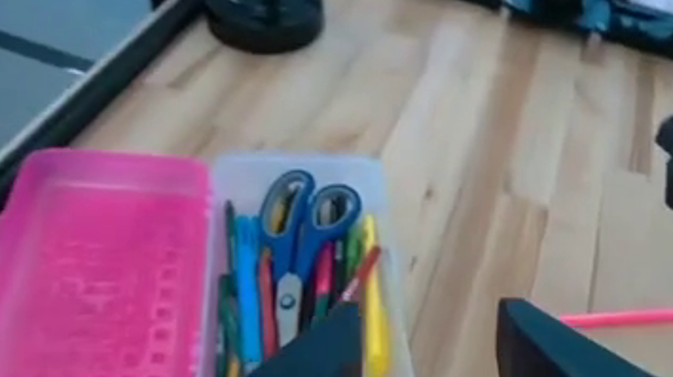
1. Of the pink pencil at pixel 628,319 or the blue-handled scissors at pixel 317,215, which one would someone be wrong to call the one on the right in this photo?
The blue-handled scissors
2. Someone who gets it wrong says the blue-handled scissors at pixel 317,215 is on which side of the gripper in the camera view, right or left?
Right
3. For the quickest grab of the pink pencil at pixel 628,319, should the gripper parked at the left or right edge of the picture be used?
Right
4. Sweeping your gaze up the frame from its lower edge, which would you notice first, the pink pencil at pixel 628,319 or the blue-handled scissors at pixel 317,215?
The pink pencil
